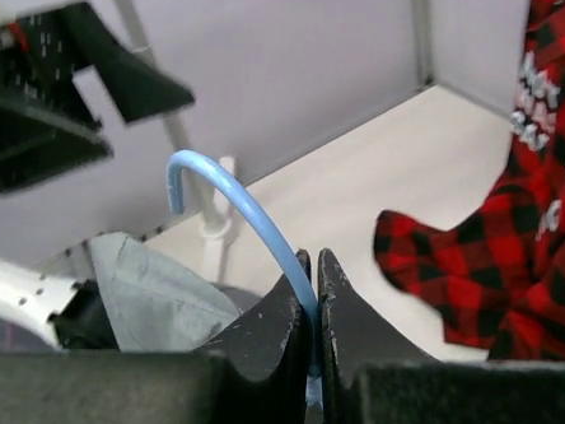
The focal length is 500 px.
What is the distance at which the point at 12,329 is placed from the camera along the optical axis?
79.7 cm

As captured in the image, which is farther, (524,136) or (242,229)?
(242,229)

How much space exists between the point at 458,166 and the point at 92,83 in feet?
1.962

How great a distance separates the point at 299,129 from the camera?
99.6 cm

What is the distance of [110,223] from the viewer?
0.915 metres

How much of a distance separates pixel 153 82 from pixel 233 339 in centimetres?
32.3

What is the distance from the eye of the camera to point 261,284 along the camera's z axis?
0.739 meters

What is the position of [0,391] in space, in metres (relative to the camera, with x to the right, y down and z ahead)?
(-0.018, 0.012, 0.034)

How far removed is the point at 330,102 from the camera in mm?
997

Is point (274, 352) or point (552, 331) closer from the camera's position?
point (274, 352)

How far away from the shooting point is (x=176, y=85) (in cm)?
36.7

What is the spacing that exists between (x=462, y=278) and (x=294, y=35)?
1.690 ft

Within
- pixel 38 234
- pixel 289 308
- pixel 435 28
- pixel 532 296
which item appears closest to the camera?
pixel 289 308

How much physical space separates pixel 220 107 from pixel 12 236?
39.9cm

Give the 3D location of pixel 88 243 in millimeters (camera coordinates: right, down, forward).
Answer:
(-337, 55, 904)

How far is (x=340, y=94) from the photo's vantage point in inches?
39.33

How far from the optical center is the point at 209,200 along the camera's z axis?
77.8 centimetres
